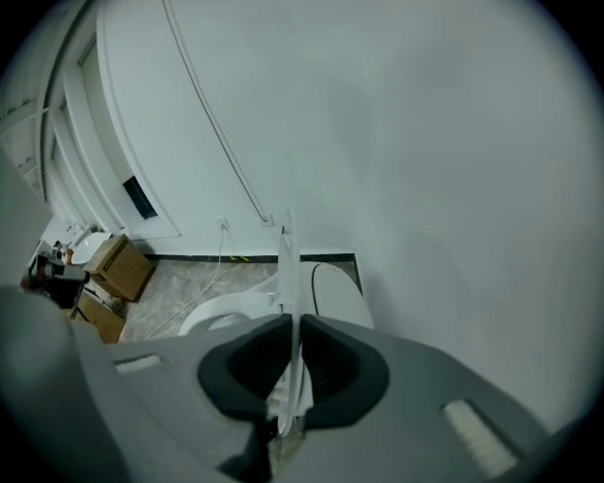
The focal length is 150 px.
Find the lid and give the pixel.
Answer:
(288, 274)

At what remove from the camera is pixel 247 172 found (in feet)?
2.437

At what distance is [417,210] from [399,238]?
13.0 centimetres

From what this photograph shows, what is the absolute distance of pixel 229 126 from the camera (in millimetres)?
575

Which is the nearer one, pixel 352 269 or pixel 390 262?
pixel 390 262

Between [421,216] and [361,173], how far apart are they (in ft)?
1.496

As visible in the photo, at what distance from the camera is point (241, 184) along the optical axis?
0.791 metres

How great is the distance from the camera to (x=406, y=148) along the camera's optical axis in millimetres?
355

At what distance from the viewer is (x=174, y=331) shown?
81.7cm

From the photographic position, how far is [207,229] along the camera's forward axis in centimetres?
104.9

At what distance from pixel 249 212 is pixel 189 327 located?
2.330 feet

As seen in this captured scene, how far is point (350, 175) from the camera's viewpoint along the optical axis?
0.714 m

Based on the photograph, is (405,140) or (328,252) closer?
(405,140)

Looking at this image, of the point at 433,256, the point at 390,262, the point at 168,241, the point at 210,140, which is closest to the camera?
the point at 433,256

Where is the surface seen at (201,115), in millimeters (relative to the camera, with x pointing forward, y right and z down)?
(524, -498, -634)

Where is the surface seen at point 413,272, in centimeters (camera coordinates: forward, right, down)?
(38.1, 32.9, 9.2)

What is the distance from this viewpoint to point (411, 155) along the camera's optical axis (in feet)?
1.111

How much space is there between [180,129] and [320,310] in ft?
3.480
